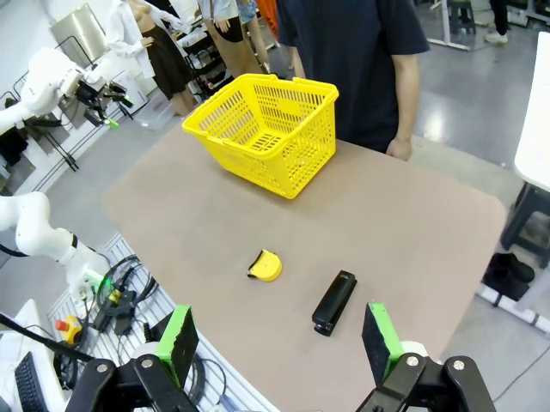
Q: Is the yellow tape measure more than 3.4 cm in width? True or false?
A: true
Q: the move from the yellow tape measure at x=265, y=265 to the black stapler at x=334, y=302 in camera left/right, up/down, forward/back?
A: 12.3 cm right / 4.7 cm down / 11.0 cm back
